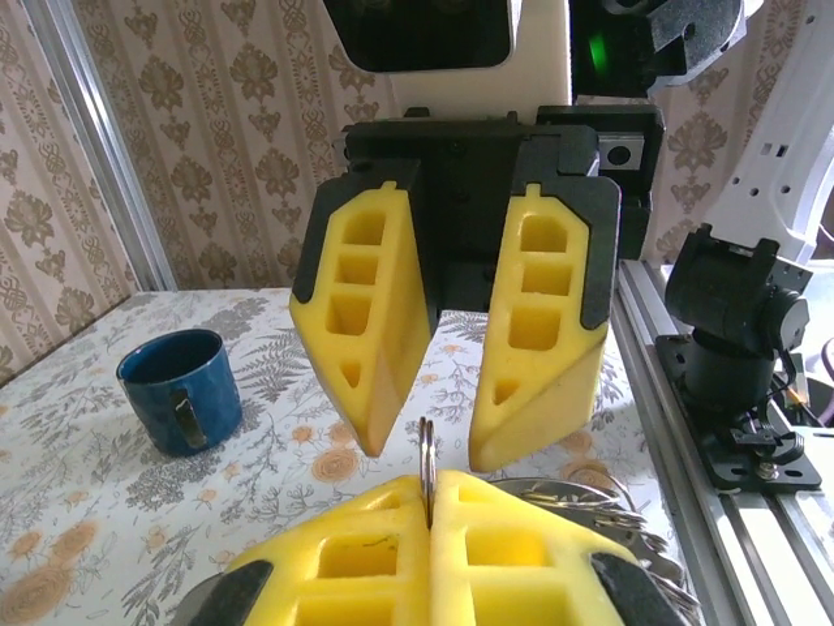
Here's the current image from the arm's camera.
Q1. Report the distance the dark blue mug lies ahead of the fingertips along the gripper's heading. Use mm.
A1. 273 mm

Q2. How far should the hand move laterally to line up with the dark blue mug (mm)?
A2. Left: 200 mm

